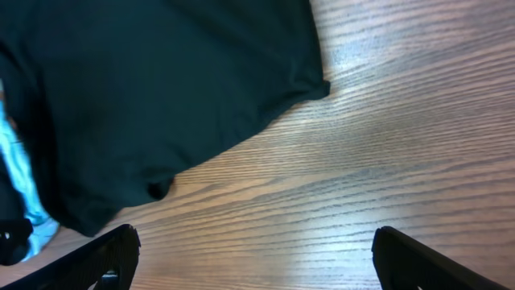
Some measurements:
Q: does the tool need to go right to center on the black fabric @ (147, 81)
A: no
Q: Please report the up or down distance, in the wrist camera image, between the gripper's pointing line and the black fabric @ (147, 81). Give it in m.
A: The TCP, moving up or down in the tool frame to center on the black fabric @ (147, 81), needs to go 0.012 m up.
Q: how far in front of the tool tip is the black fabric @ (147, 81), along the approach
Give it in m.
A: The gripper's remaining advance to be level with the black fabric @ (147, 81) is 0.227 m.
